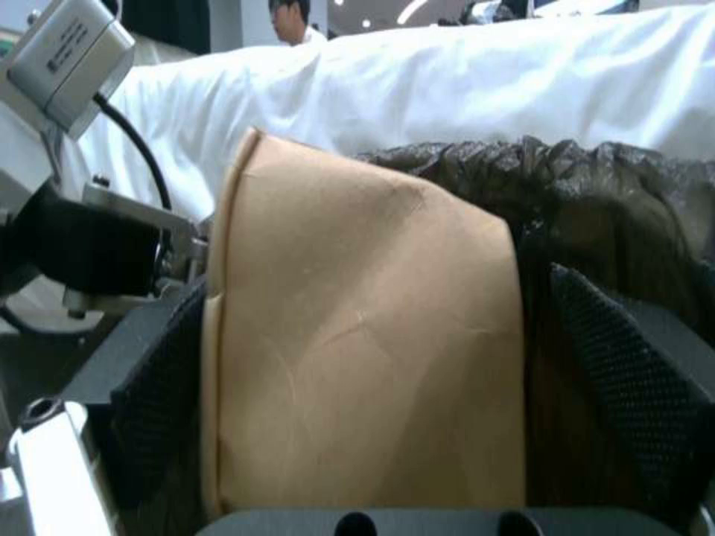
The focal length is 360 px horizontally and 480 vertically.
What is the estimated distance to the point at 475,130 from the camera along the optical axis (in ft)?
0.975

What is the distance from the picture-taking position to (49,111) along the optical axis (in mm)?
175

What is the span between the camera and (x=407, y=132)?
0.330 meters

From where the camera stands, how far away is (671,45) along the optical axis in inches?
10.32

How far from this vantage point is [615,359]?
0.293 ft

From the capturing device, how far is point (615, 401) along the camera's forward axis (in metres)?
0.089
